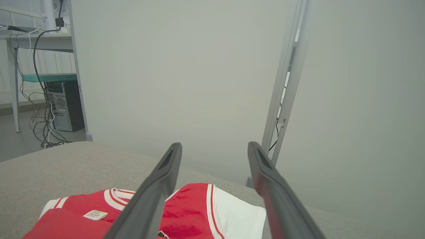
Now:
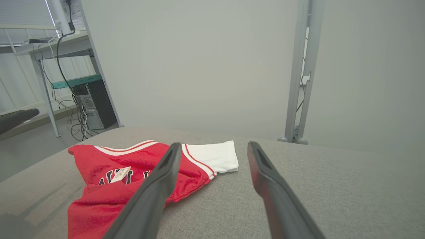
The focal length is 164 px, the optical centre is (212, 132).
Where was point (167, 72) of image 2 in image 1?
[148, 90]
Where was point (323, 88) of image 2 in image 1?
[295, 135]
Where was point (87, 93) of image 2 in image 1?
[62, 91]
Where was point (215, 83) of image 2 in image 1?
[195, 111]
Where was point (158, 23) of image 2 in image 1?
[146, 42]
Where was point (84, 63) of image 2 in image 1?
[67, 58]
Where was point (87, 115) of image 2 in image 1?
[55, 115]
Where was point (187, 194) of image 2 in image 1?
out of view
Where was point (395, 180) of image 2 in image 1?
out of view
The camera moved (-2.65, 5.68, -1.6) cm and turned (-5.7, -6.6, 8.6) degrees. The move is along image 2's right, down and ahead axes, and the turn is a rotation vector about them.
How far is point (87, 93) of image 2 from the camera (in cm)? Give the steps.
In image 1: (62, 91)
Lens distortion: too large to triangulate
Depth by eye: about 148.5 cm
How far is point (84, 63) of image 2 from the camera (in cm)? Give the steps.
In image 1: (67, 58)
Lens distortion: too large to triangulate
Depth by eye: about 230.2 cm
